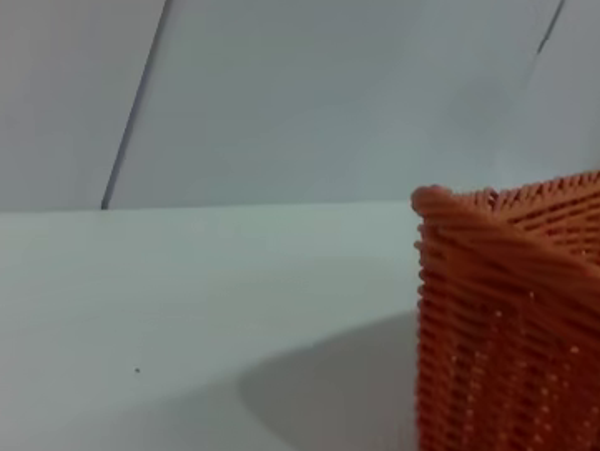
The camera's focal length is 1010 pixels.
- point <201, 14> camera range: 47.0 cm
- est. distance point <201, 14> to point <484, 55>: 26.9 cm
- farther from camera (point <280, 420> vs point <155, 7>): point <155, 7>
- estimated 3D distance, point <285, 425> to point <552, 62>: 48.0 cm
